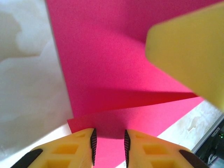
[INFO] range to the paper at pixel <105, 63>: 4 inches
[INFO] point <196, 152> depth: 12 inches
[INFO] distance camera to point <133, 45>: 4 inches
